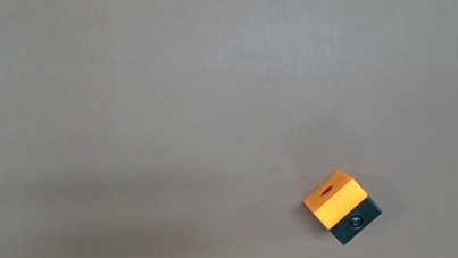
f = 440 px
Q: For my lab report, what is the width of the block located at 340,204? [inches] Roughly is fine.
A: 4 in
Q: Please tell me the depth of the block located at 340,204 as seen from the camera. [inches] Roughly is fine.
A: 23 in
